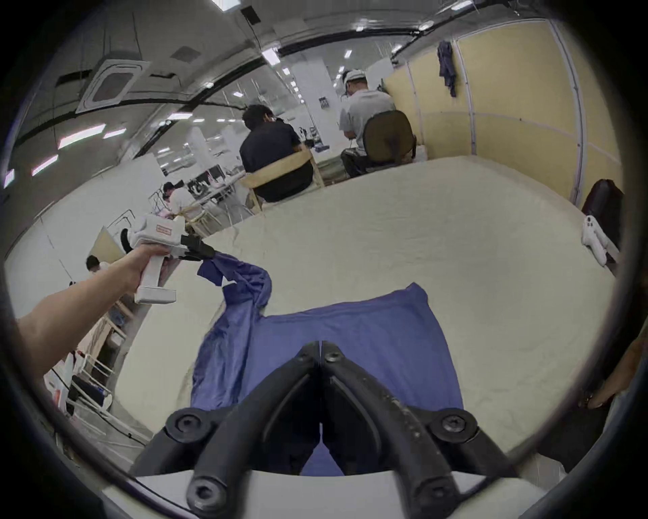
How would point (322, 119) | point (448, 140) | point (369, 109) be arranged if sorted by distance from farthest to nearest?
point (322, 119)
point (448, 140)
point (369, 109)

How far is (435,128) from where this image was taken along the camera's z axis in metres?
1.520

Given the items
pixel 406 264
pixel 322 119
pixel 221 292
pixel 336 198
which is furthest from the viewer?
pixel 322 119

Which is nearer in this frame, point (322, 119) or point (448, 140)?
point (448, 140)

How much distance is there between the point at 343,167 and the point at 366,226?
5.074 feet

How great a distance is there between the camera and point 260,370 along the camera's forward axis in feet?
1.091

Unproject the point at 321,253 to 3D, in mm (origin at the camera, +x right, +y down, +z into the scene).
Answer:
(-8, -18, 561)

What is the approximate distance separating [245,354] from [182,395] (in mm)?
239

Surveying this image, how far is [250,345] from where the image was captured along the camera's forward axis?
1.275 ft

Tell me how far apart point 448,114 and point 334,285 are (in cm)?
196.5

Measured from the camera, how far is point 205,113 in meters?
4.802

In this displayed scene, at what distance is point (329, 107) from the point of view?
15.940ft

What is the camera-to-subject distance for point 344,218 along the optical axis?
0.676 metres

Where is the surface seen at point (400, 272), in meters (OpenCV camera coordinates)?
(0.170, 0.028, 0.407)

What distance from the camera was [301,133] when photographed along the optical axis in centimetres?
565.6

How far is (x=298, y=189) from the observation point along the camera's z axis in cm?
129.1

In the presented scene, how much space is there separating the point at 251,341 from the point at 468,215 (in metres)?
0.683

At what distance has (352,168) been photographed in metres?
1.696

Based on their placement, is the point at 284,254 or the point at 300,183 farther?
the point at 300,183

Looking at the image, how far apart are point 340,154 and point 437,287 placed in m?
1.875

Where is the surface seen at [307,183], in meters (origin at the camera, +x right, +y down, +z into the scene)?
(-0.120, -0.547, 1.308)

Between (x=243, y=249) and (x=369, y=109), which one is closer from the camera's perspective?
(x=243, y=249)

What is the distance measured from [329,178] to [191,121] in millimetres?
7235
